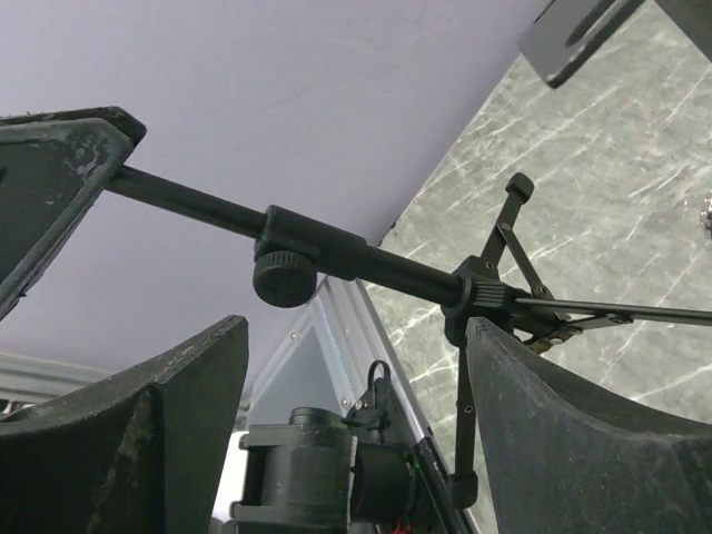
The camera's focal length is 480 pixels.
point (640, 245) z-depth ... 32.5 cm
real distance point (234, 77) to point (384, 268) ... 36.1 cm
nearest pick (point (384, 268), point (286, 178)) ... point (384, 268)
